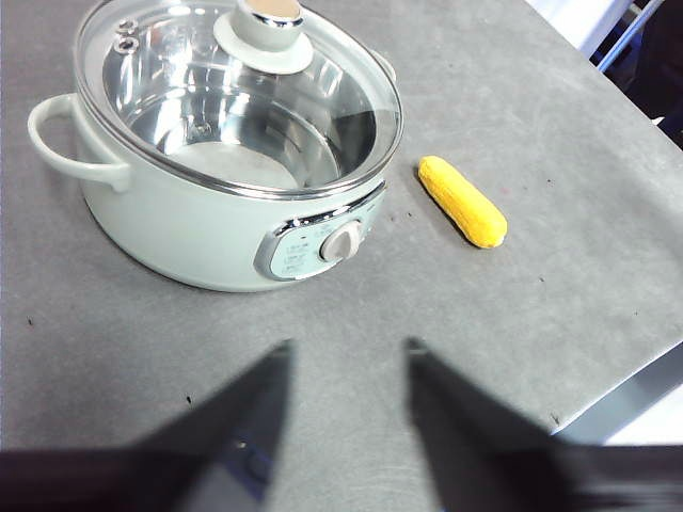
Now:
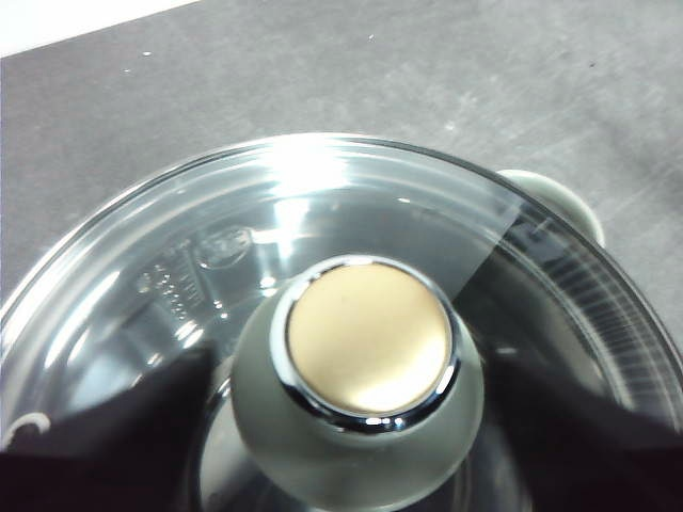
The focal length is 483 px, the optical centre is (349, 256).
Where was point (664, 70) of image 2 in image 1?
[494, 82]
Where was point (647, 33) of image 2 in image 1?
[492, 60]
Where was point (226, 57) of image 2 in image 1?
out of view
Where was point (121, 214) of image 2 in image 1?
out of view
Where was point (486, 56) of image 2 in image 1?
[385, 40]
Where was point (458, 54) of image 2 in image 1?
[367, 34]
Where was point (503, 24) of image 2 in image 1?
[402, 27]
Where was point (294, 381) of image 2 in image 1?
[245, 6]
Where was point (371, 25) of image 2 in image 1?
out of view
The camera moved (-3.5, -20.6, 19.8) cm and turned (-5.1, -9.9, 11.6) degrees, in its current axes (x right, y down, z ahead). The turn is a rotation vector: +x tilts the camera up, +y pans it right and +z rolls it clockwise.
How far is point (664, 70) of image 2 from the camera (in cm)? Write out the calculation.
Same point in image 1: (494, 82)
Lens distortion: small
Without the rotation = (494, 82) rotated by (5.1, 9.9, -11.6) degrees = (551, -19)
Disparity in x = 551 - 664 = -113 px
Pixels from centre = 551 - 349 = 202 px
Depth = (focal length × move right - pixels from centre × move ahead) / disparity = (483 × (-3.5) - 202 × 19.8) / (-113) = (-1690.5 - 3999.6) / (-113) = -5690.1 / (-113) = 50.4 cm
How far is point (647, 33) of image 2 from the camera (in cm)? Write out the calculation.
Same point in image 1: (492, 60)
Lens distortion: small
Without the rotation = (492, 60) rotated by (5.1, 9.9, -11.6) degrees = (544, -44)
Disparity in x = 544 - 647 = -103 px
Pixels from centre = 544 - 349 = 195 px
Depth = (focal length × move right - pixels from centre × move ahead) / disparity = (483 × (-3.5) - 195 × 19.8) / (-103) = (-1690.5 - 3861) / (-103) = -5551.5 / (-103) = 53.9 cm
